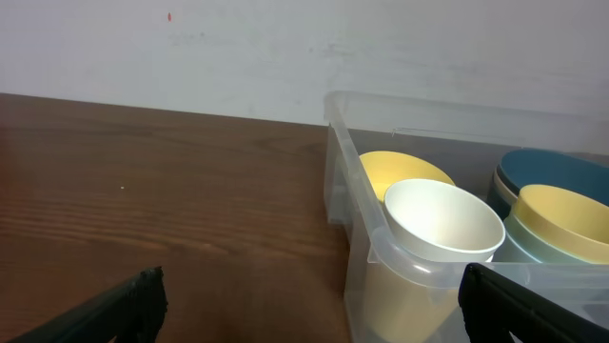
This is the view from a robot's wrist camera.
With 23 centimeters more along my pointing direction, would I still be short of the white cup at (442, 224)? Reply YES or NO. NO
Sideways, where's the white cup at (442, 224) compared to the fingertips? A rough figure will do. 4 inches to the right
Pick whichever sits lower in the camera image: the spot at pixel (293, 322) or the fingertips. the spot at pixel (293, 322)
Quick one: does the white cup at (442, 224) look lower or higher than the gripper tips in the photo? higher
